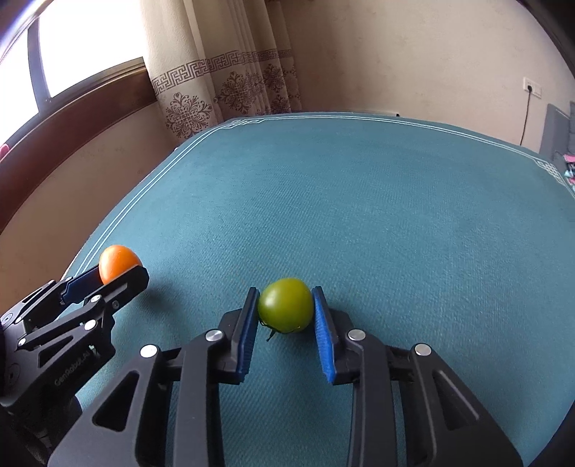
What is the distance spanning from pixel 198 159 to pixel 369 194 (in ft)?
0.808

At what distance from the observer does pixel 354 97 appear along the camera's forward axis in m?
1.055

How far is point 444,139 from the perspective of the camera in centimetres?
24.3

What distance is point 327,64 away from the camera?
0.953 meters

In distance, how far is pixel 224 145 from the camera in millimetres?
314

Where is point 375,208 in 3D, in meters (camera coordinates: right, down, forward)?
(0.076, -0.024, 0.176)

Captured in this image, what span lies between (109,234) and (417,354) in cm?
33.2

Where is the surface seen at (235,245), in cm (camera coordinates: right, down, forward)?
(-4.0, 0.7, 17.4)

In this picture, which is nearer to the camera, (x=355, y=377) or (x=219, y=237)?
(x=355, y=377)

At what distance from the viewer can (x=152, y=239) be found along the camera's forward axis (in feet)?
0.655

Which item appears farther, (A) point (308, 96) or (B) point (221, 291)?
(A) point (308, 96)

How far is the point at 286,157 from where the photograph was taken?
25.2 cm

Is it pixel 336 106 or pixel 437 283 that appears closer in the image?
pixel 437 283

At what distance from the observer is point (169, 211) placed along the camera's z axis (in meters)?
0.224

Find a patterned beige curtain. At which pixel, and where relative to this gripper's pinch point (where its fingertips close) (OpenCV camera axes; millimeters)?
[223, 68], offset (-188, -541, 373)

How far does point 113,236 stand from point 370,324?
29.4 centimetres

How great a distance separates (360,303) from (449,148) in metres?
0.263

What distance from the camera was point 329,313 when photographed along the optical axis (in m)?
0.092
